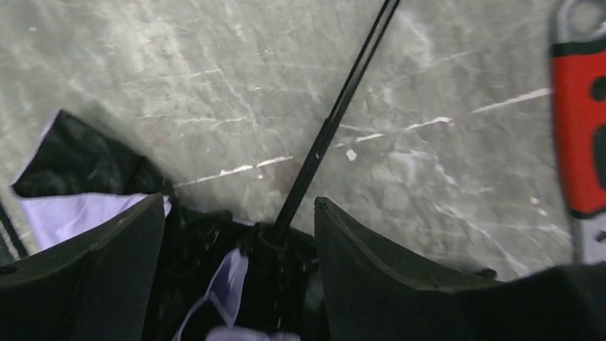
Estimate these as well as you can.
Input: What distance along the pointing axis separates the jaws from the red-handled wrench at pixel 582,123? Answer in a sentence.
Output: In the pointing direction, the distance still to close between the jaws and the red-handled wrench at pixel 582,123 is 6.6 centimeters.
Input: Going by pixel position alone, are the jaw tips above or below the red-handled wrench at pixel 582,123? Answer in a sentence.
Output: In the picture, the jaw tips are below the red-handled wrench at pixel 582,123.
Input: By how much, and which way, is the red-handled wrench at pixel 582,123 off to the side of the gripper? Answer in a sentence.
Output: The lateral shift required before the jaws line up with the red-handled wrench at pixel 582,123 is 19.3 centimeters to the right.
